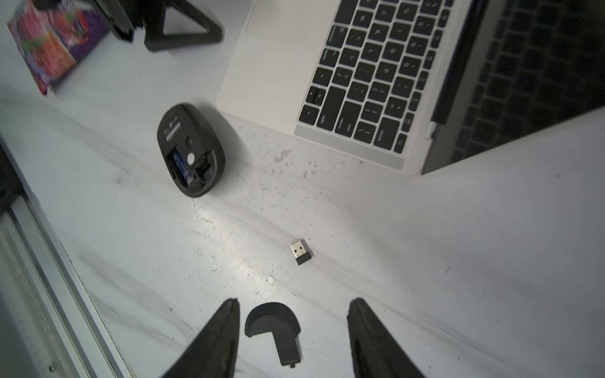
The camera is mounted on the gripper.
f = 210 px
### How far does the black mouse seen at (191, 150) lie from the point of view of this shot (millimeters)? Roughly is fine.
About 214 millimeters

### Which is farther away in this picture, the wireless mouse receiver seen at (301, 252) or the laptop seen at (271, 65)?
The laptop

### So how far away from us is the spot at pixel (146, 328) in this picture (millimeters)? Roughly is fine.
About 232 millimeters

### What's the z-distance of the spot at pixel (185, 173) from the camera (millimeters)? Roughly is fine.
About 217 millimeters

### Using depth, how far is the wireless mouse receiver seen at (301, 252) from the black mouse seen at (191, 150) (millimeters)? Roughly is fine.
About 146 millimeters

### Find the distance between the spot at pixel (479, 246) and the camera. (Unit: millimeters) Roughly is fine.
About 181 millimeters

